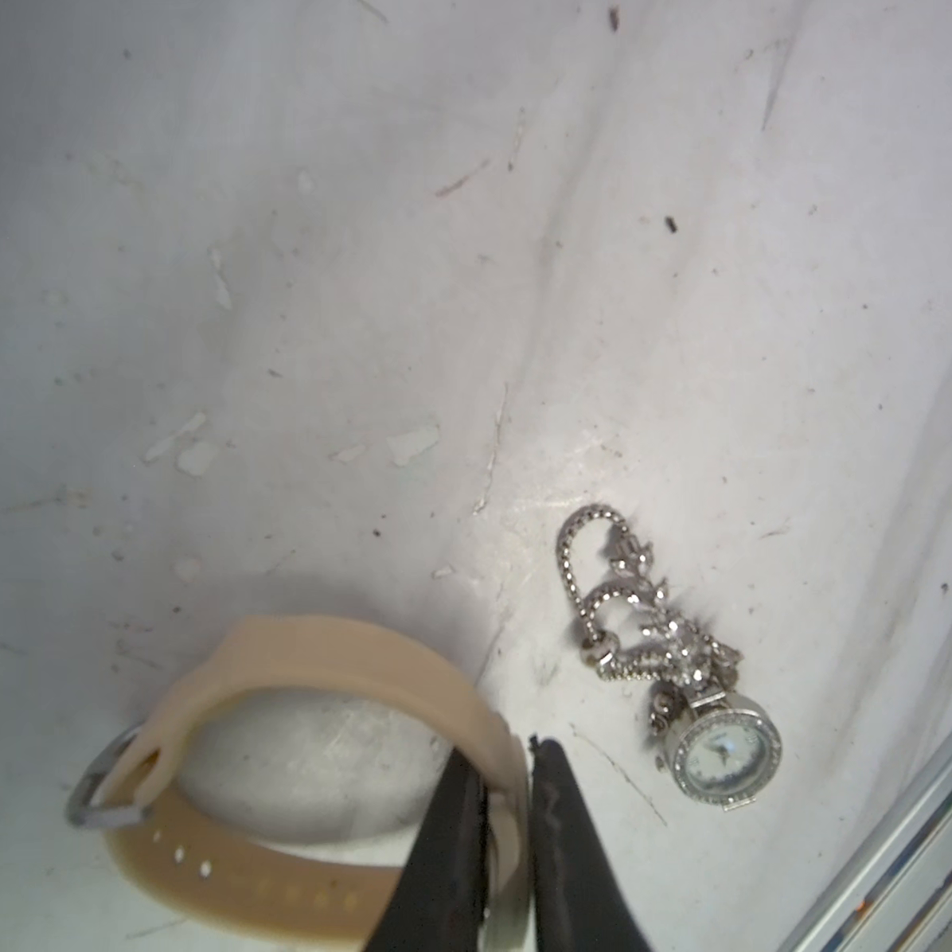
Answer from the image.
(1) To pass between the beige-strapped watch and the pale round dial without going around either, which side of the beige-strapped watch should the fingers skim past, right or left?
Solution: Right.
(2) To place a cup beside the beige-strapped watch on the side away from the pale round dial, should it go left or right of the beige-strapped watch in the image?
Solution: Left.
